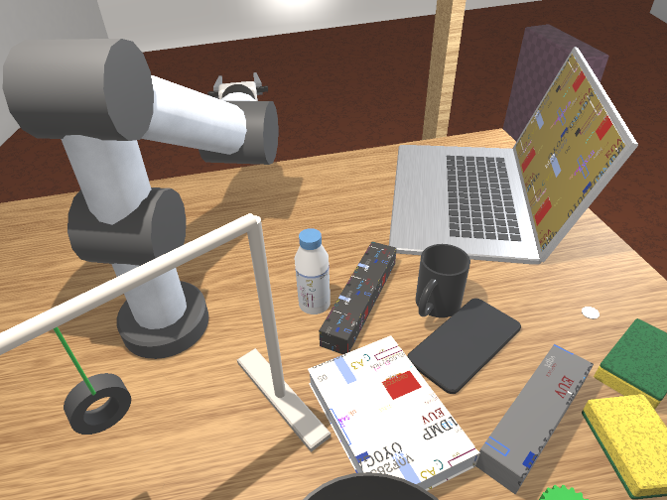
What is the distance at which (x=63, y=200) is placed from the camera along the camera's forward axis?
3.174 feet

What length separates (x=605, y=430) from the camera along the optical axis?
0.561m

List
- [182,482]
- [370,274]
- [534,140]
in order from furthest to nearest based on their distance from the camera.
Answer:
[534,140], [370,274], [182,482]

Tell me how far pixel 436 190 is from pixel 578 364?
1.381 feet

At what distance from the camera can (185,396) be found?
2.039 ft

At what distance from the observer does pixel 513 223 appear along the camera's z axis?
0.857 metres

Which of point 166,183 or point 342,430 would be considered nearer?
point 342,430

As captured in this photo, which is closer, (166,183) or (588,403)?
(588,403)

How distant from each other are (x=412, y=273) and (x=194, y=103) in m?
0.414

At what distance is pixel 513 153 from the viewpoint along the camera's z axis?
3.388ft

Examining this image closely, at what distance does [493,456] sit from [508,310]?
0.255 meters

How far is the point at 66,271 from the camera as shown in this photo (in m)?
0.806

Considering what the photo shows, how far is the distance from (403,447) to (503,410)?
0.147 meters

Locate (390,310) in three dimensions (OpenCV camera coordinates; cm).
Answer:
(8.3, 8.8, 73.1)

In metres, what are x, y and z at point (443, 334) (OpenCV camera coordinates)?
(0.148, 0.115, 0.684)

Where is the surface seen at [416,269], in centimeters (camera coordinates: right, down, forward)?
(13.0, 3.1, 79.5)

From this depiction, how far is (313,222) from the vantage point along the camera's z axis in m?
0.893

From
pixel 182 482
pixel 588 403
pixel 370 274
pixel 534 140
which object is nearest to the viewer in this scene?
pixel 182 482

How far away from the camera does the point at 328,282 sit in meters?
0.702

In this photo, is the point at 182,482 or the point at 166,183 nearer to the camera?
the point at 182,482

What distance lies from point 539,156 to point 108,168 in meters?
0.728

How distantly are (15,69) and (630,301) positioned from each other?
0.814m

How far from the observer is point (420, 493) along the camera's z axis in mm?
445
